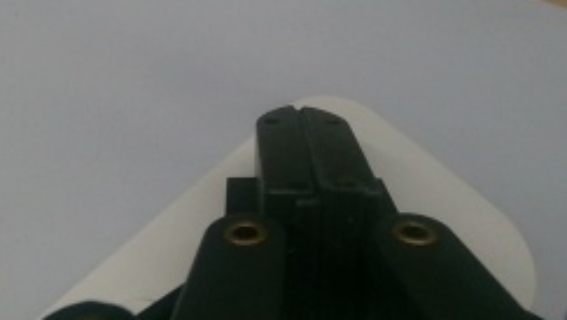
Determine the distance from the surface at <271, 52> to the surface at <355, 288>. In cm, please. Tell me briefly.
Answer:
About 10.2cm, straight-line.
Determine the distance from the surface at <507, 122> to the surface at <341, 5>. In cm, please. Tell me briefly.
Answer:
About 6.6cm, straight-line.
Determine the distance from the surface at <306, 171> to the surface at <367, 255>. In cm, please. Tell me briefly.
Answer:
About 1.7cm, straight-line.
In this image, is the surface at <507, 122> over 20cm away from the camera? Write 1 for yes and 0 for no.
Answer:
0
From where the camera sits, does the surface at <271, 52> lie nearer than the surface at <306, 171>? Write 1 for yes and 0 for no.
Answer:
0
